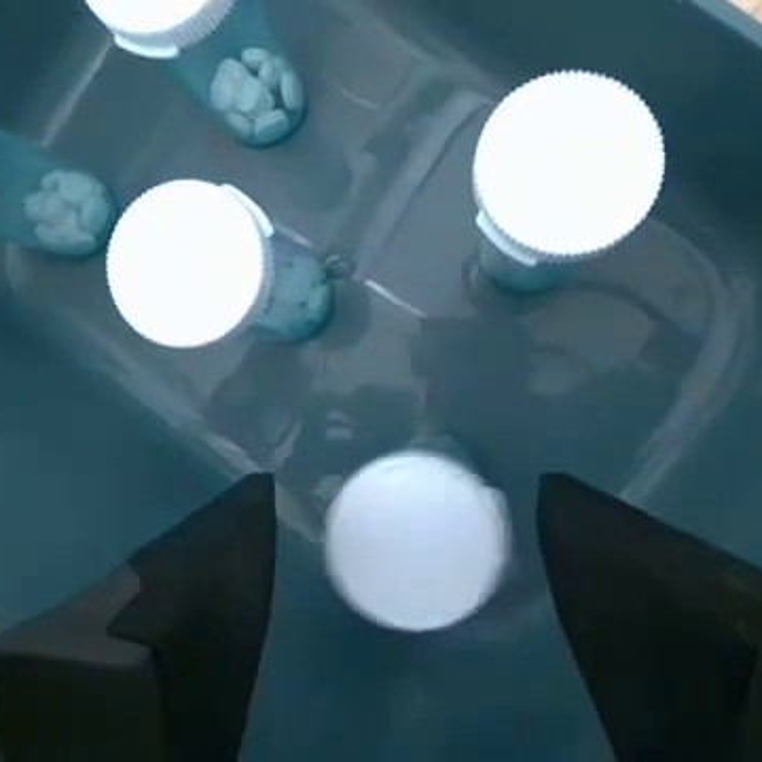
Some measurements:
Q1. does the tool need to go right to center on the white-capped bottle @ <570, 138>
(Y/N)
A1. Y

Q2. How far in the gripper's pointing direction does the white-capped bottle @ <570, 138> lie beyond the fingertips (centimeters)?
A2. 0.9 centimeters

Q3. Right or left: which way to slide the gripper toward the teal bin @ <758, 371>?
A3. right

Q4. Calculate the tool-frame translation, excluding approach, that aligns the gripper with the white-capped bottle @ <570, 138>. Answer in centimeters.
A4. right 2.2 centimeters, then up 5.5 centimeters

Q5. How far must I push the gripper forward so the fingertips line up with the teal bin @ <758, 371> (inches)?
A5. 1.7 inches

